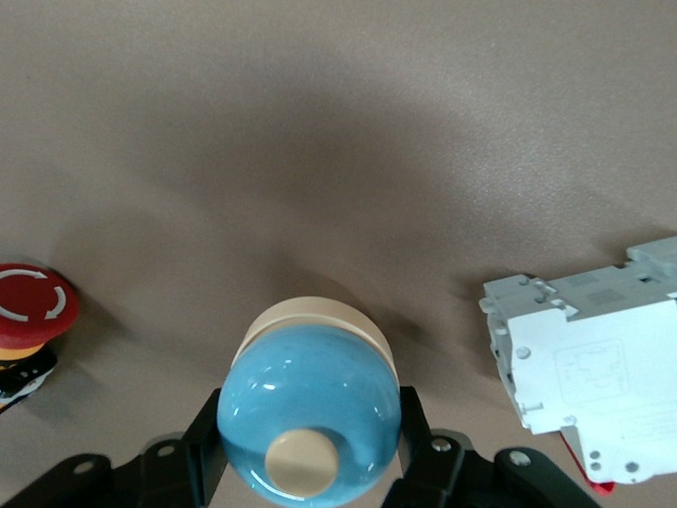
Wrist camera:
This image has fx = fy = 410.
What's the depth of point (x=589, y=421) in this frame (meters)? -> approximately 0.124 m
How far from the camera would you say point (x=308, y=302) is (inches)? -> approximately 5.7 in
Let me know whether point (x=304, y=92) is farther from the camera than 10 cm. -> yes
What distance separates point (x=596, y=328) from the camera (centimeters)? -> approximately 11.5 cm
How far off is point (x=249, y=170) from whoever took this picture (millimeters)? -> approximately 152 mm
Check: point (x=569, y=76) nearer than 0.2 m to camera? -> yes
